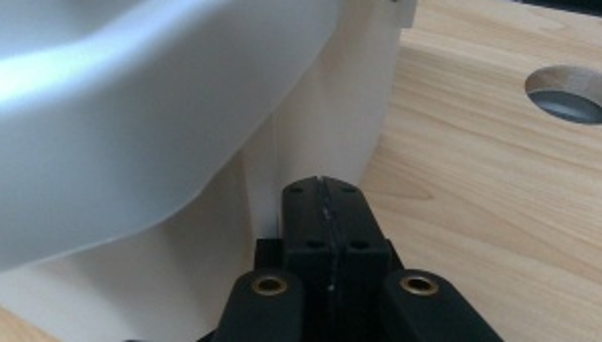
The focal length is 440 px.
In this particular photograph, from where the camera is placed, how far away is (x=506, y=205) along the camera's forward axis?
0.191 metres

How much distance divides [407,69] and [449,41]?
40 mm

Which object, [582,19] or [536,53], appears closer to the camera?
[536,53]

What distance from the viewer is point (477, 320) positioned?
64 millimetres

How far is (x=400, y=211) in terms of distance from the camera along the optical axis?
0.623 ft

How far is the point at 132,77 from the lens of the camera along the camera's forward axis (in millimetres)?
51

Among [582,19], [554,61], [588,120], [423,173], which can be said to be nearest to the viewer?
[423,173]

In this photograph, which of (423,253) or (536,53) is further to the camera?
(536,53)

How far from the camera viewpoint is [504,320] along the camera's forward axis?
0.156 metres

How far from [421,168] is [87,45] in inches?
6.96

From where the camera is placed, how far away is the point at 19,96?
0.047 meters

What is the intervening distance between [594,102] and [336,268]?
0.762 ft

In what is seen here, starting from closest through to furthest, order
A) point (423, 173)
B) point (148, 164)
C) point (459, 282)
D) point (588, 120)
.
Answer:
point (148, 164)
point (459, 282)
point (423, 173)
point (588, 120)

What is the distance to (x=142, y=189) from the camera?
5.9 centimetres

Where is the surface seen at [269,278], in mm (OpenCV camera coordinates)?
(-5, 18, 73)

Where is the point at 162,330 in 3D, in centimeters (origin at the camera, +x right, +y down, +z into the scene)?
(-3.0, 3.5, 9.3)

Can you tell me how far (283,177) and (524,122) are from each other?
16.9 centimetres

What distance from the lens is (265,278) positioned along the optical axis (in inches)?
2.87

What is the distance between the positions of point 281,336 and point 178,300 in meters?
0.037

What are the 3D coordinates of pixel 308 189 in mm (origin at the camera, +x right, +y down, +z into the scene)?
(1, 4, 101)

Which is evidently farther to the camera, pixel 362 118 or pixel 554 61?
pixel 554 61

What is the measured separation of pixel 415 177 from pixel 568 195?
0.210ft

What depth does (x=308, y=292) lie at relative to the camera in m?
0.078
